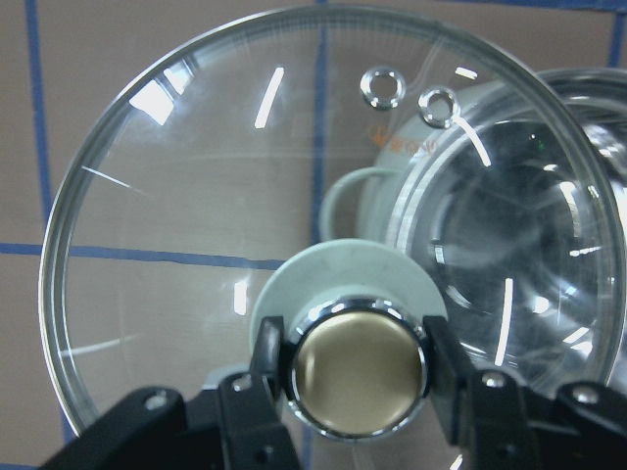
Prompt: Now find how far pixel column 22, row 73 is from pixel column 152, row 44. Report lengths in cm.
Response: About 11.6cm

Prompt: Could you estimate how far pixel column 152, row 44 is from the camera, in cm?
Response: About 38.6cm

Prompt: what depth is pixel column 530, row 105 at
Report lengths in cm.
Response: About 18.8cm

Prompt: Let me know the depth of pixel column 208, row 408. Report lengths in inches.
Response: About 4.1in

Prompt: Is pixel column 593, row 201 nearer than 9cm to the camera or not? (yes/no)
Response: No

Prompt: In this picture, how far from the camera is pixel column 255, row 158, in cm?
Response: About 40.6cm

